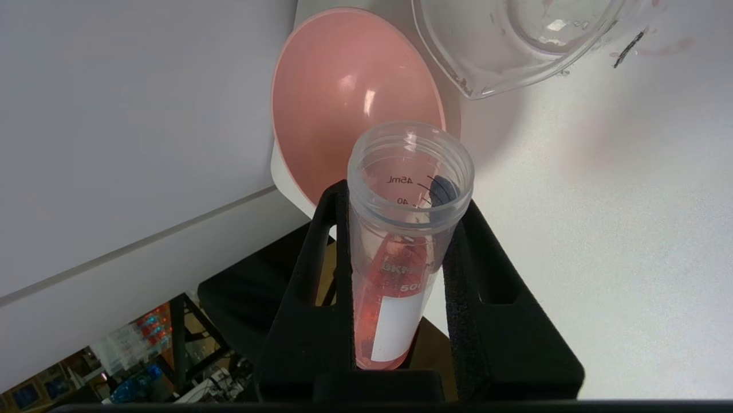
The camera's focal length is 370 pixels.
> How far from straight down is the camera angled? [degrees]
45
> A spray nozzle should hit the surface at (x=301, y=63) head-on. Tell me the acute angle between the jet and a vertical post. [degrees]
69
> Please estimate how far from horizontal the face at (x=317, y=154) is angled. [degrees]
72
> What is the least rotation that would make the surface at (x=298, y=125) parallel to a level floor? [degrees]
72
